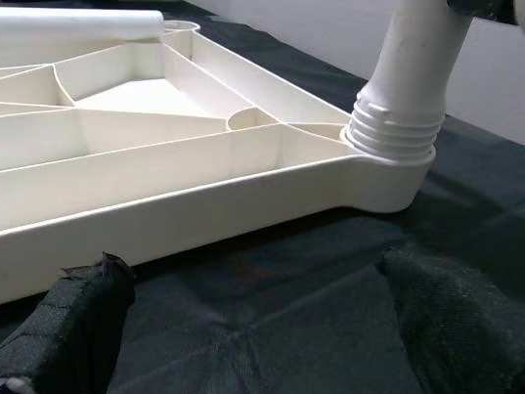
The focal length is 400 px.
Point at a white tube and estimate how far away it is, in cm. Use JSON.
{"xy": [398, 116], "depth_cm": 22.5}
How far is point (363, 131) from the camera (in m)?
0.238
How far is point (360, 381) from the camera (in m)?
0.162
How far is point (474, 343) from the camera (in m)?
0.069
